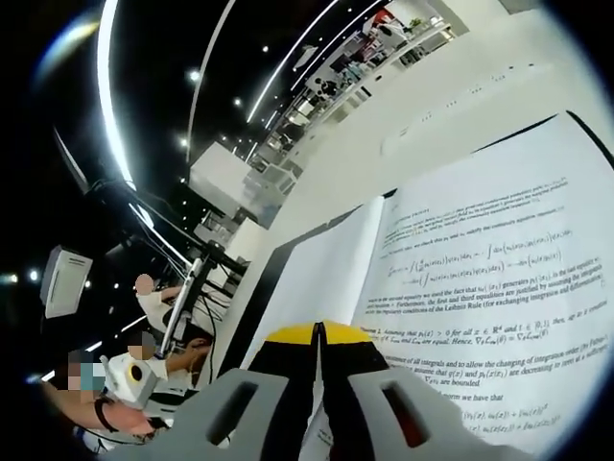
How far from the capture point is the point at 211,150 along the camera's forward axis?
411.4 centimetres

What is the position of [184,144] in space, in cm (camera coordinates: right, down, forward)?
(-263.5, -183.6, 320.0)

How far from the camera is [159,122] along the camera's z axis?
2.212m

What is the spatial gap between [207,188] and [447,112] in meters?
4.730

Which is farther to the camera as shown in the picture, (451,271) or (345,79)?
(345,79)

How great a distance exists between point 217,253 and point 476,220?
0.597 metres

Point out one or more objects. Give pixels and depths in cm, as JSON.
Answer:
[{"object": "blank page", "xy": [326, 270], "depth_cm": 20.5}, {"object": "printed page", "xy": [480, 279], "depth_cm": 7.2}]

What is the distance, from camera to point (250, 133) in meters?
4.486

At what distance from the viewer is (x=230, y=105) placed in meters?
3.575

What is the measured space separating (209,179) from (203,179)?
147 millimetres

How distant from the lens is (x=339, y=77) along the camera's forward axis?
4.017 meters

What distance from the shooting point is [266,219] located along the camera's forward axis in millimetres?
4096

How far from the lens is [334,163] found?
0.466m

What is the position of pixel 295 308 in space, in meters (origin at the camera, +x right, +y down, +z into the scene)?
(-0.020, 0.080, 0.211)

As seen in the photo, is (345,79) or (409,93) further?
(345,79)

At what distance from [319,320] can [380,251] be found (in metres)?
0.076

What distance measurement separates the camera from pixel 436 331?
0.077 meters

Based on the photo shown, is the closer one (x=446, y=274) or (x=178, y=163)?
(x=446, y=274)
